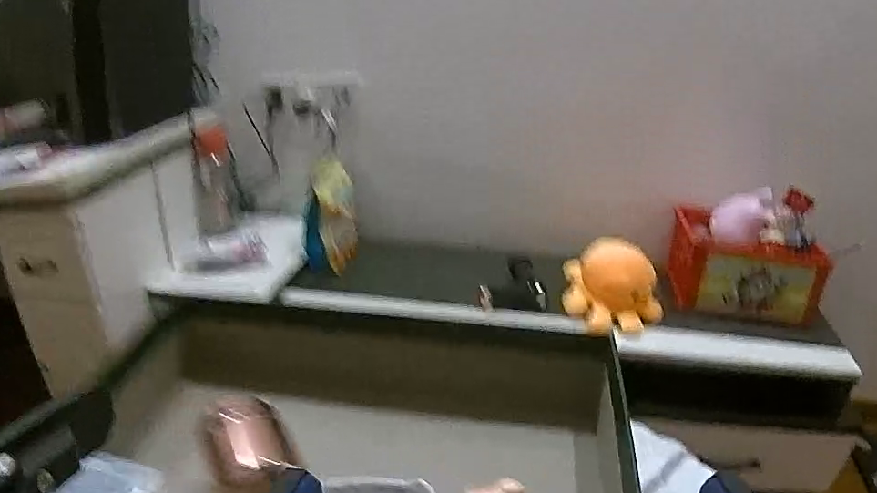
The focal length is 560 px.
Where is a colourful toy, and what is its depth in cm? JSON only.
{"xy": [611, 280], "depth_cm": 100.1}
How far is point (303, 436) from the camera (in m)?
0.302
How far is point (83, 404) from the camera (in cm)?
10.9
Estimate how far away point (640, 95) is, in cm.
109.5
